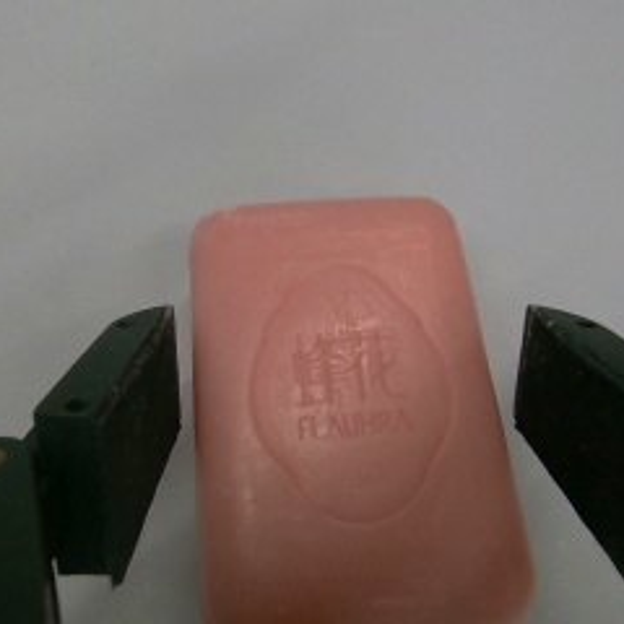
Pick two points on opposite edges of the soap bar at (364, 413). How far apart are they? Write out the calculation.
Actual size ~ 5.0 cm
Endpoints: (195, 421), (496, 408)
Apparent size = sqrt((496 - 195)**2 + (421 - 408)**2) = 301 px
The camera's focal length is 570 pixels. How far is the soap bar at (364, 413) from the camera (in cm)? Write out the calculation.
Depth = focal length * actual size / apparent size = 570 * 5.0 / 301 = 9.5 cm
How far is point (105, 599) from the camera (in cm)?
10.5
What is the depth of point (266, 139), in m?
0.147
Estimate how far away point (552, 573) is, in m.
0.110
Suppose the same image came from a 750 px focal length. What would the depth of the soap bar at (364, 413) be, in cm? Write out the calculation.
Depth = focal length * actual size / apparent size = 750 * 5.0 / 301 = 12.5 cm
